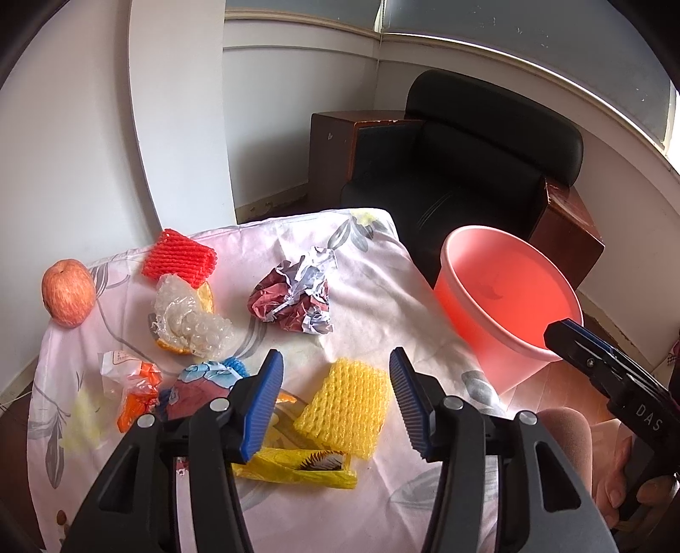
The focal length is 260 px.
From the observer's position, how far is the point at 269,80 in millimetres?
814

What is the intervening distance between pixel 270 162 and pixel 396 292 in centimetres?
110.2

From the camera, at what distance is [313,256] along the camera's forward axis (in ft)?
0.800

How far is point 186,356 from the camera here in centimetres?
20.9

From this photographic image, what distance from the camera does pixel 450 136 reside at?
0.869 metres

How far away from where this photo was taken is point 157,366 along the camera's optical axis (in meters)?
0.196

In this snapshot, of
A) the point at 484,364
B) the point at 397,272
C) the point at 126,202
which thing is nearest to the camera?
the point at 484,364

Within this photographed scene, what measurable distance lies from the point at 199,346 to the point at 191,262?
0.359 feet

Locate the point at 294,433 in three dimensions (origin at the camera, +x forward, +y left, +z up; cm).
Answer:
(17.8, 3.3, -11.1)

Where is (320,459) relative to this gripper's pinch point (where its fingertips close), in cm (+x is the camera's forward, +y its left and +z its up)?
(1.2, 1.1, -7.5)

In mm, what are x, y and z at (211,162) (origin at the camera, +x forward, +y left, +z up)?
(684, 396, 396)

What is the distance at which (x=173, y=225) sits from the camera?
0.712 metres

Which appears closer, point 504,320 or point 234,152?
point 504,320

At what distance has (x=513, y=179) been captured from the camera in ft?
2.514

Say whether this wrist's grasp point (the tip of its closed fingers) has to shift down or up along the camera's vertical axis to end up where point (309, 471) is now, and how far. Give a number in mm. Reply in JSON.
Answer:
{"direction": "down", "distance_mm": 77}

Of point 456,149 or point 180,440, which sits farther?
point 456,149

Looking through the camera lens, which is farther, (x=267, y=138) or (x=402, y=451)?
(x=267, y=138)

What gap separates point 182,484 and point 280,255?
26.2cm

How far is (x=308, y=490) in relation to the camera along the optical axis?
0.482ft

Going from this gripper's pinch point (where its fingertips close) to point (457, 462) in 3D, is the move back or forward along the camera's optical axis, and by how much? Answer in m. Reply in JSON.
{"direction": "back", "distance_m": 0.080}

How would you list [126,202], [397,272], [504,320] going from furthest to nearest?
1. [126,202]
2. [504,320]
3. [397,272]

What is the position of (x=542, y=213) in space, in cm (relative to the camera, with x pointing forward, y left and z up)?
(43.0, -45.3, 16.7)

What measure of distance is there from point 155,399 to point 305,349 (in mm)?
143

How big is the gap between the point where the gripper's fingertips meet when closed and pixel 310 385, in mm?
93

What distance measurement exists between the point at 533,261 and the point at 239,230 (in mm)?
437

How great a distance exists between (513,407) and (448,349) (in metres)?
0.696

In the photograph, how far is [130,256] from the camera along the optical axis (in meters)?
0.267
